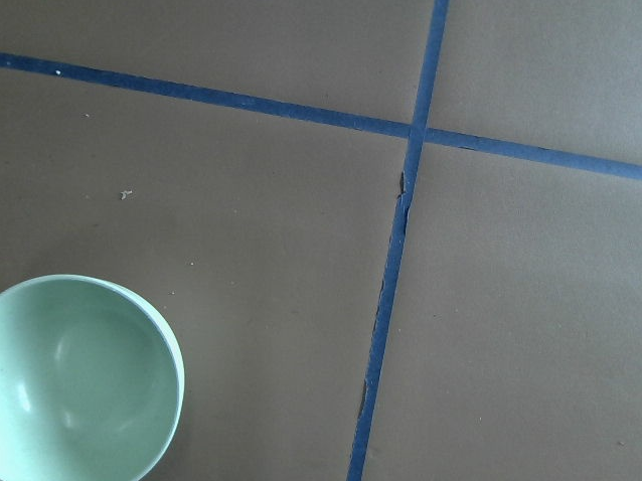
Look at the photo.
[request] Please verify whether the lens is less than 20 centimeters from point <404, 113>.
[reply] No
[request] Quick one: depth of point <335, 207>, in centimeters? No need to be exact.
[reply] 33 centimeters
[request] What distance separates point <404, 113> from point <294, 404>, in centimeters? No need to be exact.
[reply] 22 centimeters
